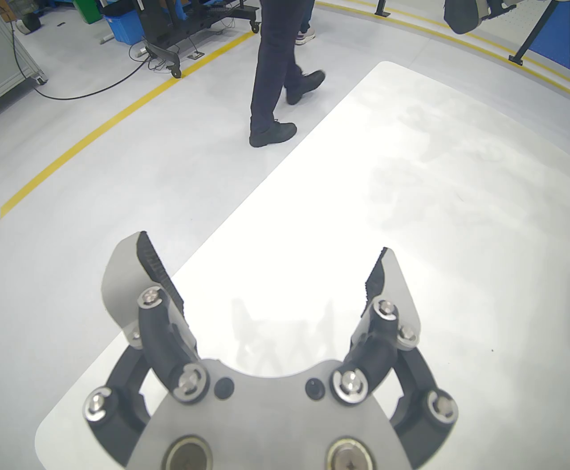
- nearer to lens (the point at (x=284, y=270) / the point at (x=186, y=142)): The point at (x=284, y=270)
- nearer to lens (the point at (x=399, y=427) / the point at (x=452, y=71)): The point at (x=399, y=427)
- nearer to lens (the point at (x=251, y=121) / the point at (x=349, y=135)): The point at (x=349, y=135)
